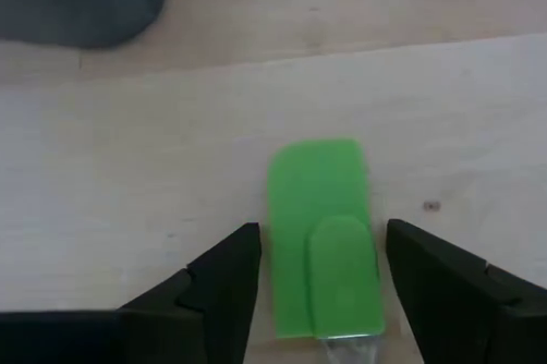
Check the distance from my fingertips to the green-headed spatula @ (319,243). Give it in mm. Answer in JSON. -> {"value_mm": 8}
